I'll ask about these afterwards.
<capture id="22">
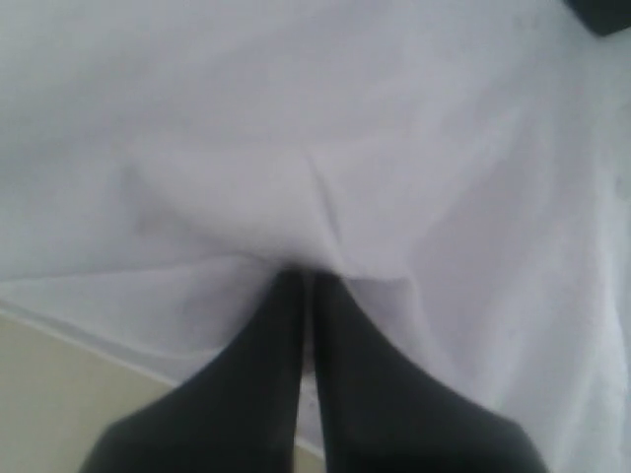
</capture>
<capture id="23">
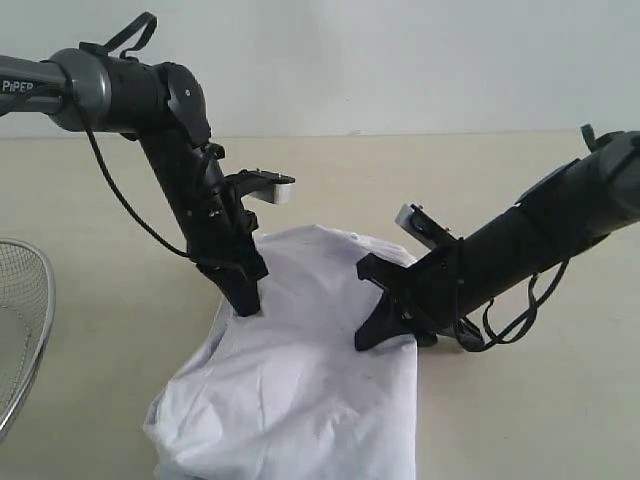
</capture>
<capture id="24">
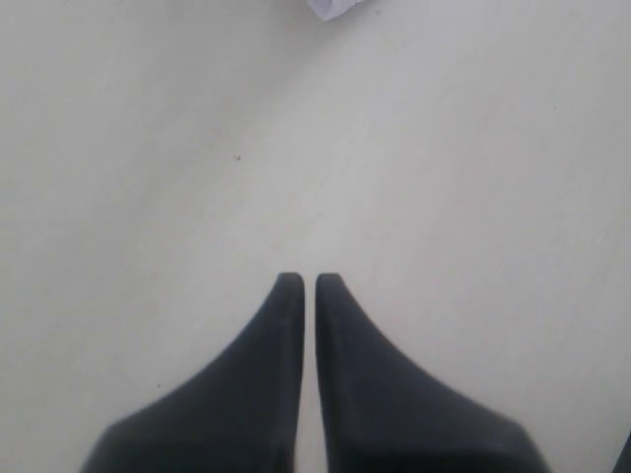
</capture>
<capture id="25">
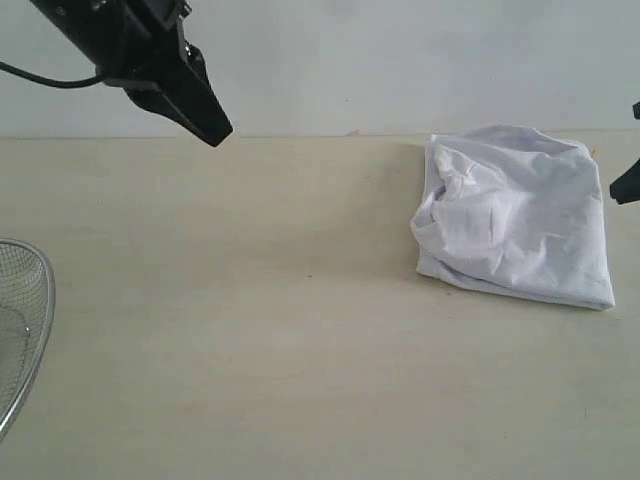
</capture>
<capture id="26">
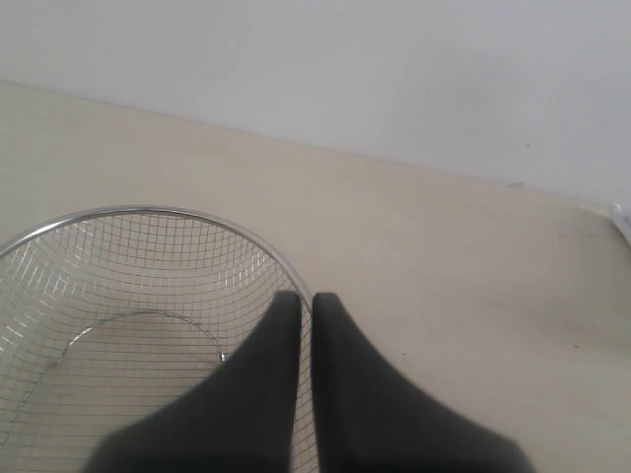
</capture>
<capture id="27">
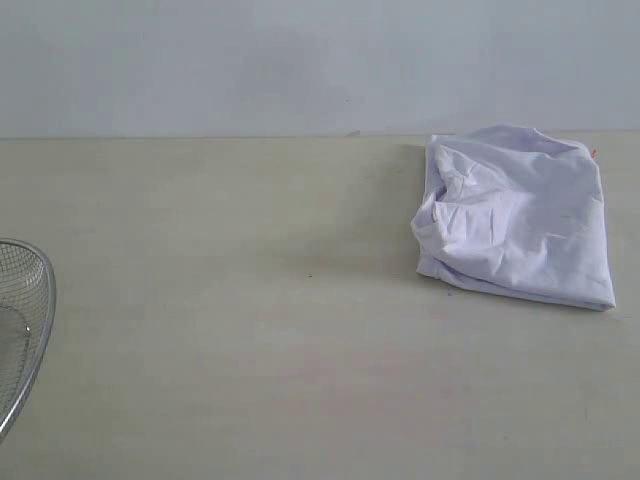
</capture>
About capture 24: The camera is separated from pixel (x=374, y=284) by 14.8 inches.
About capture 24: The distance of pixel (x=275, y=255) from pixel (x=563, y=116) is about 10.6 inches.
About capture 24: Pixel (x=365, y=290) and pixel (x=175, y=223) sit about 6.0 inches from each other.
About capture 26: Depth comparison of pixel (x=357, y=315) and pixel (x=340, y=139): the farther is pixel (x=340, y=139).
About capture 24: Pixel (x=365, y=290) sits 14.8 inches from the camera.
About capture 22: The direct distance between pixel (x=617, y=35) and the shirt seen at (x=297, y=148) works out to 4.9 inches.
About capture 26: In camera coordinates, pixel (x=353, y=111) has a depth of 25.8 inches.
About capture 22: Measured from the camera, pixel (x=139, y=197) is 4.9 inches away.
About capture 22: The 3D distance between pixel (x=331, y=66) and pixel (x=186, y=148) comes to 1.8 inches.
